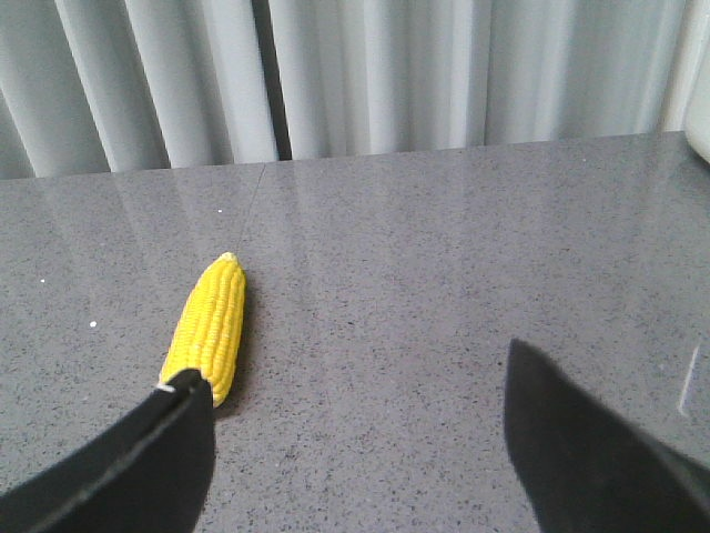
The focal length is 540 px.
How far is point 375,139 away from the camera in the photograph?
0.770 m

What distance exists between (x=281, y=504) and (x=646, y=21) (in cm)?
69.6

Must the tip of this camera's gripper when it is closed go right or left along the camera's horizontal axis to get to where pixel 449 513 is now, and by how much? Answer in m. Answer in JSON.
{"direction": "right", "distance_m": 0.054}

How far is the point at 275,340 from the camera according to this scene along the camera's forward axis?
455 mm

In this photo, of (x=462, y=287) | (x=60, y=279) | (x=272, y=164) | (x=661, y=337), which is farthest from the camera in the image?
(x=272, y=164)

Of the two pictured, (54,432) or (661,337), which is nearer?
(54,432)

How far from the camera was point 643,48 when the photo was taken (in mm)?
703

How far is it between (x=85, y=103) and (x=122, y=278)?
33.1 centimetres

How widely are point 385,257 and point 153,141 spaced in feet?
1.417

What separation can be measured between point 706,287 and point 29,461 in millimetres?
539

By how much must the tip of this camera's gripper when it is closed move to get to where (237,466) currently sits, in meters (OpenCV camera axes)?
(-0.076, 0.106, 0.239)

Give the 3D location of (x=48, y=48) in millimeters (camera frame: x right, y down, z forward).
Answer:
(-390, -264, 709)

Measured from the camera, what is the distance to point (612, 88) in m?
0.735

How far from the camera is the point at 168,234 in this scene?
0.618m

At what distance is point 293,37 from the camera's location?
0.693m

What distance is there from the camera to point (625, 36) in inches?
27.47

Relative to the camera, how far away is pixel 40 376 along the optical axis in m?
0.435

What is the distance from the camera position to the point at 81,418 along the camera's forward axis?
15.66 inches

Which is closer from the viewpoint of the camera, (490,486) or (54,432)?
(490,486)

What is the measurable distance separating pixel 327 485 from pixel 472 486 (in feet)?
0.288

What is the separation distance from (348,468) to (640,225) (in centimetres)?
39.6

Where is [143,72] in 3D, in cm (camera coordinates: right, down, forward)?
(-27.8, -24.2, 73.7)

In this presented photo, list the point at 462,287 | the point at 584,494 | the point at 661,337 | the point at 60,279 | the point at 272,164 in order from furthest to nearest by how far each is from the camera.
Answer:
the point at 272,164
the point at 60,279
the point at 462,287
the point at 661,337
the point at 584,494

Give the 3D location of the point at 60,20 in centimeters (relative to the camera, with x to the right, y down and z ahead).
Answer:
(-36.4, -29.1, 68.9)

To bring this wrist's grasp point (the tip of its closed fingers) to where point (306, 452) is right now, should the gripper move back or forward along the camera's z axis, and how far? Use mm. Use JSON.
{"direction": "forward", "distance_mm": 244}

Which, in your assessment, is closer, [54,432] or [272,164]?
[54,432]

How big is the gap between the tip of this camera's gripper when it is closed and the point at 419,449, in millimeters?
262
